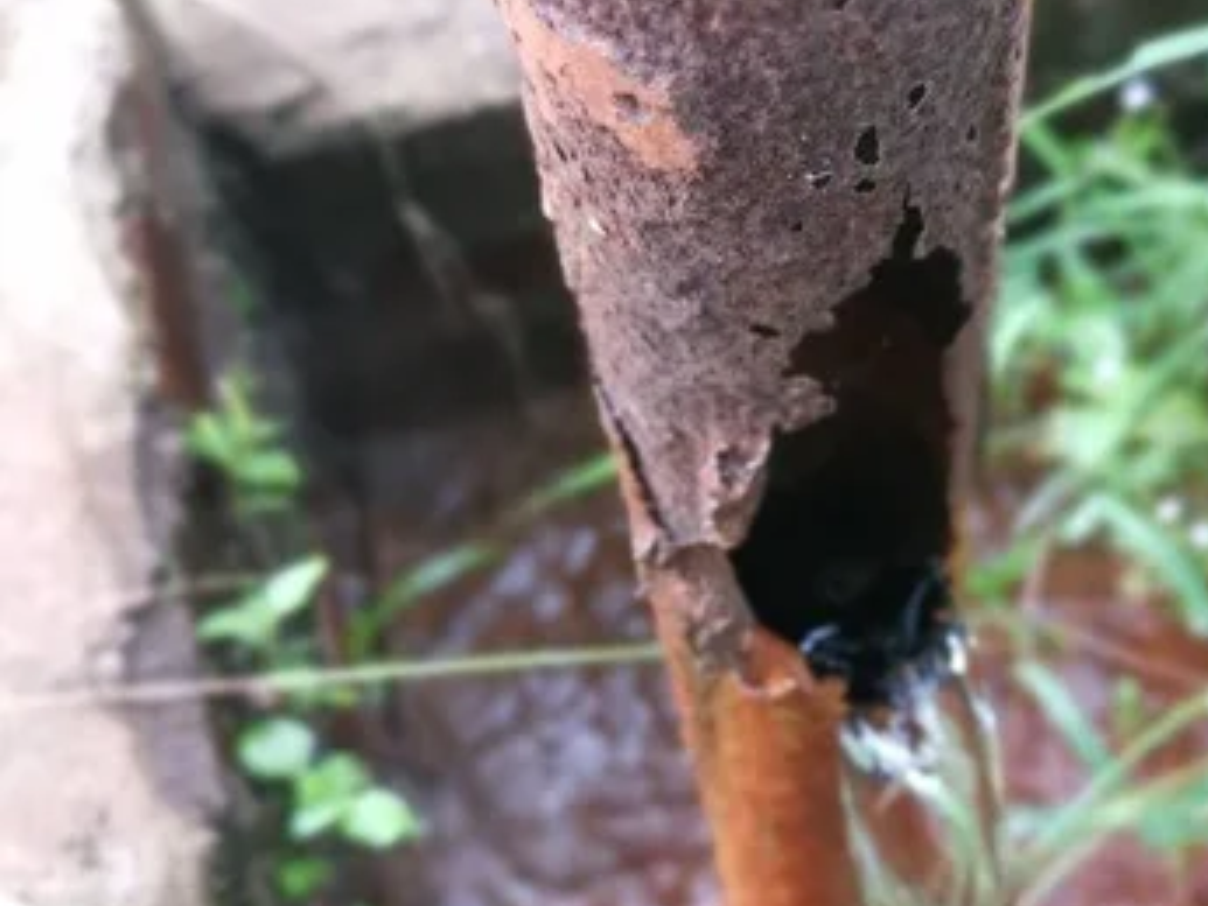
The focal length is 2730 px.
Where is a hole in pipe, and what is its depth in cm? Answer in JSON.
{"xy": [866, 484], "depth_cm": 77.2}
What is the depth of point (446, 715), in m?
1.184
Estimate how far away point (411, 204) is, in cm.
118.6
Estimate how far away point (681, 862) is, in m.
1.150
